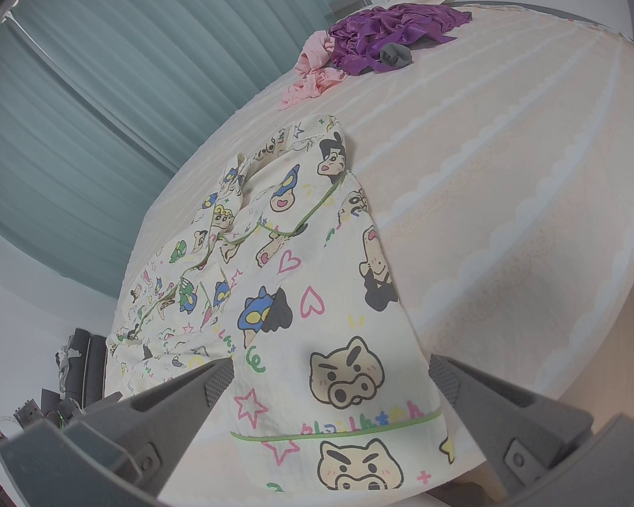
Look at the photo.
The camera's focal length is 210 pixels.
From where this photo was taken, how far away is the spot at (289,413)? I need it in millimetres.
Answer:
115 millimetres
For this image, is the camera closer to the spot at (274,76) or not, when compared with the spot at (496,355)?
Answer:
nope
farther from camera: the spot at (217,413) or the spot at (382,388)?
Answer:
the spot at (217,413)
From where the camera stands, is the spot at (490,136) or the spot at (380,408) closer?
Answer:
the spot at (380,408)
